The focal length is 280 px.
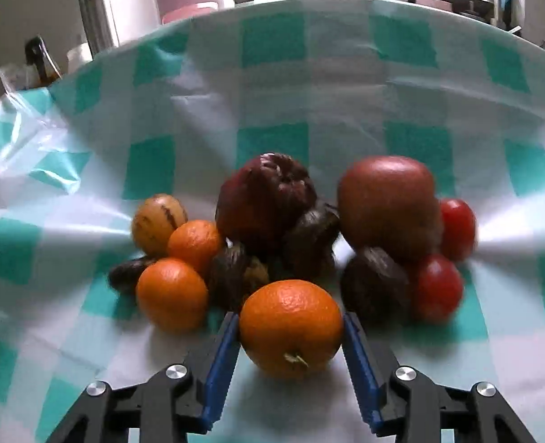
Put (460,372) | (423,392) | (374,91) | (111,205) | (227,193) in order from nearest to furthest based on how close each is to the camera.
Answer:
(423,392) < (460,372) < (227,193) < (374,91) < (111,205)

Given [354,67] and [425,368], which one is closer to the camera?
[425,368]

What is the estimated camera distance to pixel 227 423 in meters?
0.108

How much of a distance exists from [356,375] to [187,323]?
98 millimetres

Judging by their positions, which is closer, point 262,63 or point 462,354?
point 462,354

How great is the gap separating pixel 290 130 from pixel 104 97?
0.700 feet

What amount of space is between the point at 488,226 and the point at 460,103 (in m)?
0.107

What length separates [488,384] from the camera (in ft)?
0.176

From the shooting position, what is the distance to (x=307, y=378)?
0.401 ft

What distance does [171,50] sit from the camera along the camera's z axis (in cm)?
22.2

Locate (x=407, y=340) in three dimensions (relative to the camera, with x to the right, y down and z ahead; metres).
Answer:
(0.073, 0.063, 0.128)

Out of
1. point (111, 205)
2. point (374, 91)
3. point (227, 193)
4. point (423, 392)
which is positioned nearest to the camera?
point (423, 392)

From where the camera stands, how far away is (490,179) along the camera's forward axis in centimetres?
17.3

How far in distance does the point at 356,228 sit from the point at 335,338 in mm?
62

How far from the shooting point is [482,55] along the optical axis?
0.567ft

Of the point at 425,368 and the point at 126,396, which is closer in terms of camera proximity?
the point at 126,396

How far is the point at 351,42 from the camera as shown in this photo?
7.69 inches

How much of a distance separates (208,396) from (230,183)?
0.412 ft

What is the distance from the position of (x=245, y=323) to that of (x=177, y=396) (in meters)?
0.046

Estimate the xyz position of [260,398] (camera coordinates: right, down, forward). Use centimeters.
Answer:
(-0.7, 8.7, 11.7)

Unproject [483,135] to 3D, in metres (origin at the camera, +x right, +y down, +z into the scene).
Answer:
(0.176, -0.079, 0.177)

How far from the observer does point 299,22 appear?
201 mm

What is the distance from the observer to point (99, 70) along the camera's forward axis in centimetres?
24.3
